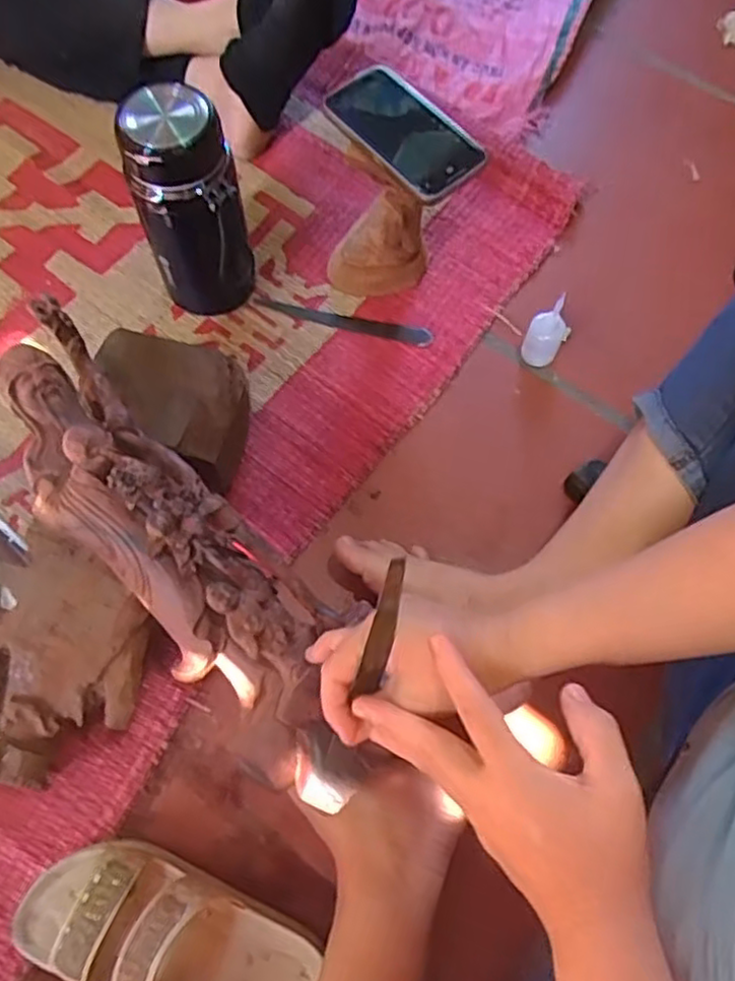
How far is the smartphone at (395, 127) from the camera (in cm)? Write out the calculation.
Edge pixels: (345, 82), (462, 184)
Real size across the line of sight ≈ 13.7 cm
Size in the image = √((462 - 345)² + (184 - 82)²) = 155 px
Focal length ≈ 690 px
Distance = focal length × real size / size in the image = 690 × 13.7 / 155 = 61.0 cm
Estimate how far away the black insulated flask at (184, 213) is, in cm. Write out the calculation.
Edge pixels: (152, 84), (229, 313)
Real size across the line of sight ≈ 23.0 cm
Size in the image = √((229 - 152)² + (313 - 84)²) = 242 px
Distance = focal length × real size / size in the image = 690 × 23.0 / 242 = 65.6 cm
